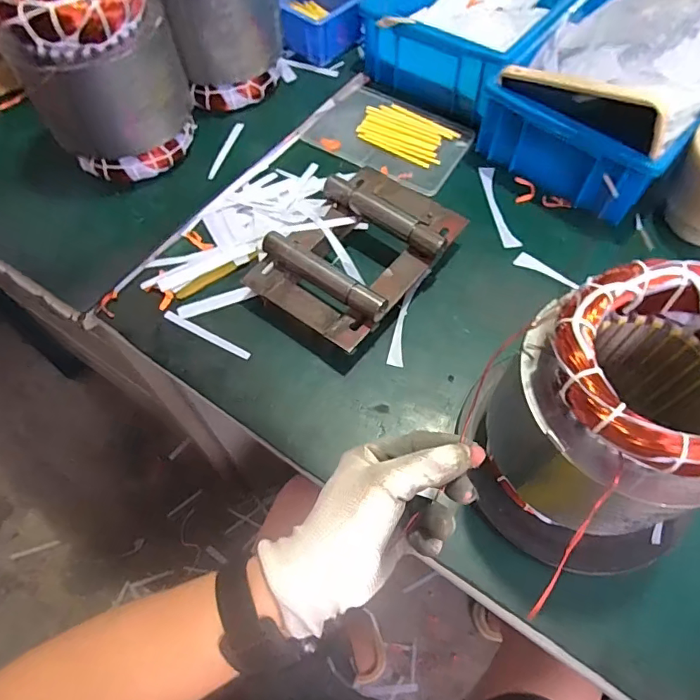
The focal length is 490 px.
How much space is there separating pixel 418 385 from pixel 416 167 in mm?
279

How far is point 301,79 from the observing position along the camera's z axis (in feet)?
2.207

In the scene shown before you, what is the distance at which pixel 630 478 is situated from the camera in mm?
274

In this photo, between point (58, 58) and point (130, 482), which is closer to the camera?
point (58, 58)

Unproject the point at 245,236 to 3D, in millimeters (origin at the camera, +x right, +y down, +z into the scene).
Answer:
(-110, -117, 537)

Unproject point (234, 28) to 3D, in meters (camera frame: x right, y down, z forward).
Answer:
(-0.130, -0.359, 0.603)

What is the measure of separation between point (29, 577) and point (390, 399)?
117.1 cm

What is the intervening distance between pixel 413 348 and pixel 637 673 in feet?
1.025

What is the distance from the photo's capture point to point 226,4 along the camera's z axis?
1.920 feet

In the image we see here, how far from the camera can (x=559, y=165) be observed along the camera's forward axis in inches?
21.35

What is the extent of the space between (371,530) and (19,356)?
148.6 centimetres

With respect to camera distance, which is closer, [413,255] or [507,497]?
[507,497]

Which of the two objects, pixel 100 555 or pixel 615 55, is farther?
pixel 100 555

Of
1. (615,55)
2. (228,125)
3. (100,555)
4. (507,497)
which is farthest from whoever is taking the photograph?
(100,555)

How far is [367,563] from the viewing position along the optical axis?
26.8 cm

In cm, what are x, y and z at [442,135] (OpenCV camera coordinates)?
(11.2, -25.2, 61.7)

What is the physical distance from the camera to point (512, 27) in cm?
68.5

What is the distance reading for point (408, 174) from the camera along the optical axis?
1.924 ft

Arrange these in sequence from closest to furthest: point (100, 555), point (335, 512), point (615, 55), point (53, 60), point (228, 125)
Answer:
point (335, 512) < point (53, 60) < point (615, 55) < point (228, 125) < point (100, 555)

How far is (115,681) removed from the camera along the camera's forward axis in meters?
0.258

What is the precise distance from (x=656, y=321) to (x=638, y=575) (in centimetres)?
19.8

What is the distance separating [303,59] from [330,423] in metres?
0.513

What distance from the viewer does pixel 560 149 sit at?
530 millimetres
